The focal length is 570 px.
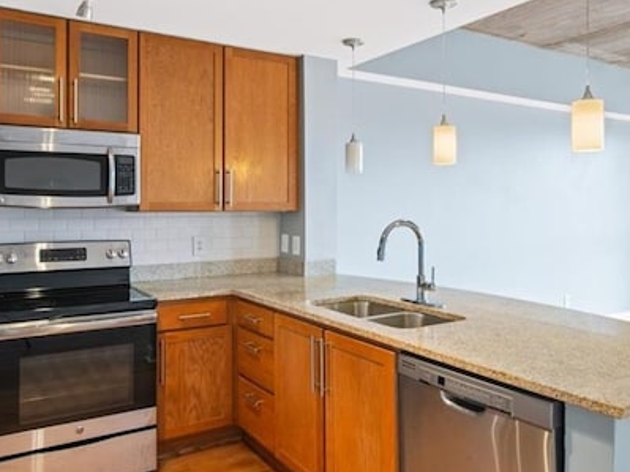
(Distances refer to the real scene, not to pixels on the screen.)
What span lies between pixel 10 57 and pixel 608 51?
201 inches

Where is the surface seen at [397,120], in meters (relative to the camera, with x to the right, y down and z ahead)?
(0.65, -0.92, 4.48)

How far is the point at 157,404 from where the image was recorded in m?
2.98

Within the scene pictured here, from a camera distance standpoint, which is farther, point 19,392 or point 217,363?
point 217,363

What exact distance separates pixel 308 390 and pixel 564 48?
4.36 metres

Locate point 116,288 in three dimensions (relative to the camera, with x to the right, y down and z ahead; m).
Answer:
(-1.13, 0.29, 3.23)

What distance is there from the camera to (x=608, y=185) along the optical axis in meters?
6.24

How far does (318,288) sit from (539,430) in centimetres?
173

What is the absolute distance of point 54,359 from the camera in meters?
2.66

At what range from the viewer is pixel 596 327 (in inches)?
88.2

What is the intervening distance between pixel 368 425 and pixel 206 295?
1270mm

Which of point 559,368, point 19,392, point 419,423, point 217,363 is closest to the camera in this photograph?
point 559,368

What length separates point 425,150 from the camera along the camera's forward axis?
465 cm

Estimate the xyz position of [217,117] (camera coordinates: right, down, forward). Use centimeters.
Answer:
(-60, -72, 342)

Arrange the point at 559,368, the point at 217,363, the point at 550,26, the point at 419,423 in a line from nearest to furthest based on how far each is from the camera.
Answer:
the point at 559,368
the point at 419,423
the point at 217,363
the point at 550,26

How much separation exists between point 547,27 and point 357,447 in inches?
152

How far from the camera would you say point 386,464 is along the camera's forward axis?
2.16 metres

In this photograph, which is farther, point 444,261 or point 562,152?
point 562,152

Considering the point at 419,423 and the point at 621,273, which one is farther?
the point at 621,273

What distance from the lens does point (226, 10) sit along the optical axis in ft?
9.19

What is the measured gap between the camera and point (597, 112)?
7.07 feet

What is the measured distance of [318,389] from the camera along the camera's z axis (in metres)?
2.52

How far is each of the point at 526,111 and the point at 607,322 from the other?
3.50m
